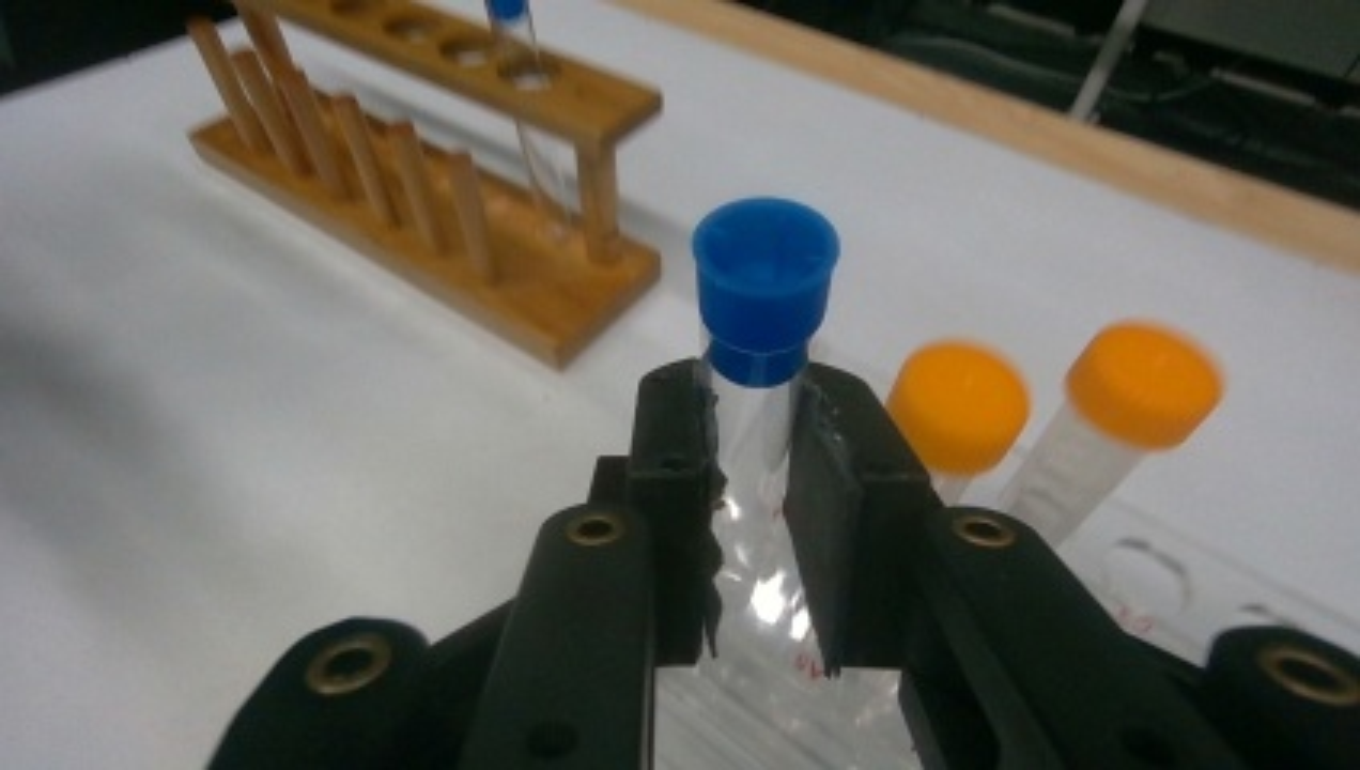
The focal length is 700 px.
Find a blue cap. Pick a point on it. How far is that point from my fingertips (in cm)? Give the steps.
Where the fingertips would meet: at (733, 424), depth ~ 11.2 cm
Blue cap: at (768, 245), depth ~ 6.5 cm
Ahead = object depth - fingertip depth = 6.5 - 11.2 = -4.7 cm
Right of the fingertips ~ 0.0 cm
Down from the fingertips ~ -2.0 cm
Total distance = sqrt(ahead**2 + right**2 + down**2) = sqrt((-4.7)**2 + 0.0**2 + (-2.0)**2) = 5.1 cm
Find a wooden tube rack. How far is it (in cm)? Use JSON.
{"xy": [482, 271], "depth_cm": 26.8}
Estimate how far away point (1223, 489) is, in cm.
24.2
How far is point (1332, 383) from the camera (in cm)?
27.5
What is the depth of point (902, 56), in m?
1.739
